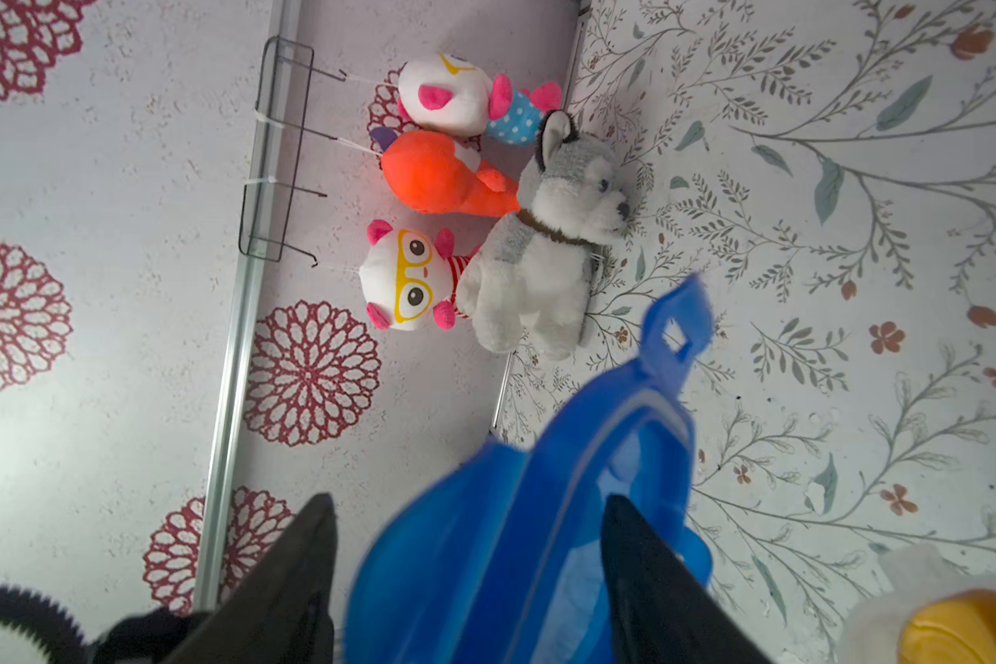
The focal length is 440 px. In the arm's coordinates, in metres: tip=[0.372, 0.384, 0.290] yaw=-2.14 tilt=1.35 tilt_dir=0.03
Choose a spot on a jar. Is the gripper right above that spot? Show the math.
Jar: pixel (962, 621)
Where the gripper would land: (668, 523)
Gap right in the image ≈ 0.009 m
Gap up in the image ≈ -0.024 m
Image right, in the arm's axes = (cos(yaw), sin(yaw)) = (cos(-2.14), sin(-2.14)) = (-0.539, -0.842)
Image up, in the arm's axes = (-sin(yaw), cos(yaw)) = (0.842, -0.539)
Move = gap right × image right + gap up × image up = 0.009 × (-0.539, -0.842) + (-0.024) × (0.842, -0.539) = (-0.025, 0.005) m
New position = tip + move = (0.372, 0.384) + (-0.025, 0.005) = (0.347, 0.389) m
Distance to move = √((-0.025)² + 0.005²) = 0.025 m
Lined up (within 0.02 m)? 0.025 ≥ 0.02, so no
